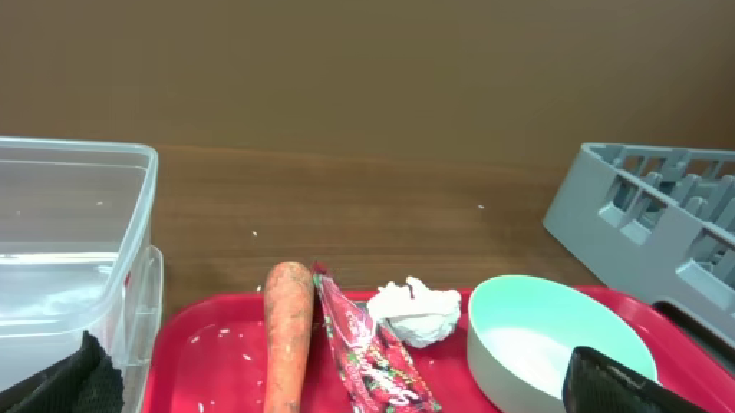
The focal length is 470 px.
Looking at this photo, would you say point 454,12 is nearer to the camera than point 642,393?
(A) Yes
(B) No
=> B
distance from camera to point 551,42?
(A) 12.6in
(B) 25.1in
=> B
So how far away from us is point 592,182 in this picture?
(A) 19.3in
(B) 41.5in
(C) 9.0in
=> A
Give the depth of point 320,188 relative to the camera.
(A) 21.4in
(B) 36.6in
=> A
Checking: how far is point 256,2 from my camera right now?
(A) 12.8in
(B) 4.9in
(C) 20.8in
(D) 7.9in
=> C
